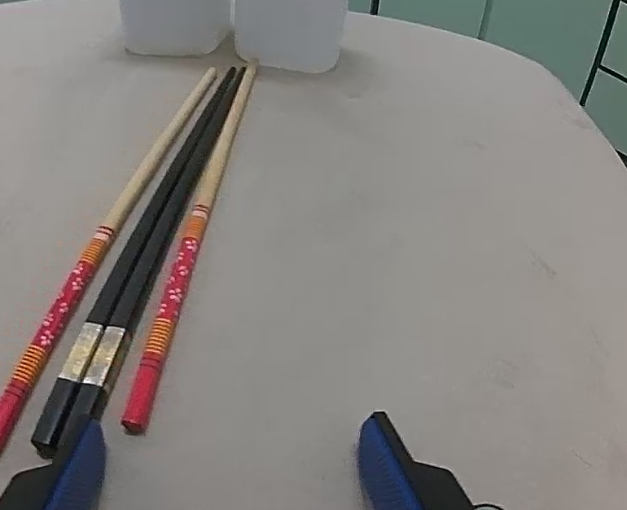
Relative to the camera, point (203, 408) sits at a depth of 12.3 centimeters.
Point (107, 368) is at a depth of 12.3 centimeters.
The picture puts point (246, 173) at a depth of 20.2 centimeters.
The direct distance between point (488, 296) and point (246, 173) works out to 10.6 centimeters.
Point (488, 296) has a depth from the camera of 16.9 centimeters.
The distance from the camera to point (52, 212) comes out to 17.2 centimeters.
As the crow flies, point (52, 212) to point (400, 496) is 15.7 centimeters.
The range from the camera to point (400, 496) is 8.6 centimeters.
